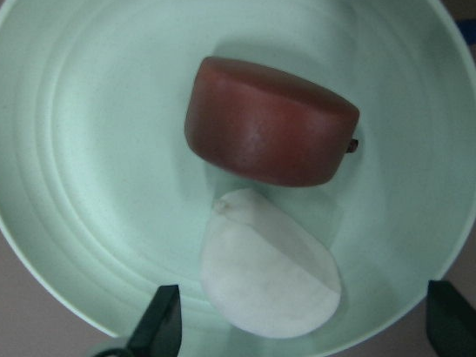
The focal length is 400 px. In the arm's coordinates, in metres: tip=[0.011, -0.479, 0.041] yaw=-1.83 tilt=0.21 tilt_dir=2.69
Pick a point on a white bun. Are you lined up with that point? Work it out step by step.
White bun: at (269, 279)
Going straight down, the gripper lands at: (300, 280)
Error right in the picture ≈ -0.012 m
Error up in the picture ≈ 0.003 m
Picture right, in the arm's axes = (cos(yaw), sin(yaw)) = (cos(-1.83), sin(-1.83)) = (-0.256, -0.967)
Picture up, in the arm's axes = (-sin(yaw), cos(yaw)) = (0.967, -0.256)
Move = error right * picture right + error up * picture up = -0.012 * (-0.256, -0.967) + 0.003 * (0.967, -0.256) = (0.006, 0.011) m
New position = tip + move = (0.011, -0.479) + (0.006, 0.011) = (0.017, -0.468) m
Distance to move = sqrt(0.006^2 + 0.011^2) = 0.013 m
Lined up (within 0.02 m)? 0.013 < 0.02, so yes
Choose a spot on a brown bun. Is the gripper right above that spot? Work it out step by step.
Brown bun: at (267, 122)
Going straight down, the gripper lands at: (300, 280)
Error right in the picture ≈ -0.011 m
Error up in the picture ≈ 0.073 m
Picture right, in the arm's axes = (cos(yaw), sin(yaw)) = (cos(-1.83), sin(-1.83)) = (-0.256, -0.967)
Picture up, in the arm's axes = (-sin(yaw), cos(yaw)) = (0.967, -0.256)
Move = error right * picture right + error up * picture up = -0.011 * (-0.256, -0.967) + 0.073 * (0.967, -0.256) = (0.073, -0.008) m
New position = tip + move = (0.011, -0.479) + (0.073, -0.008) = (0.084, -0.487) m
Distance to move = sqrt(0.073^2 + (-0.008)^2) = 0.073 m
Lined up (within 0.02 m)? 0.073 >= 0.02, so no
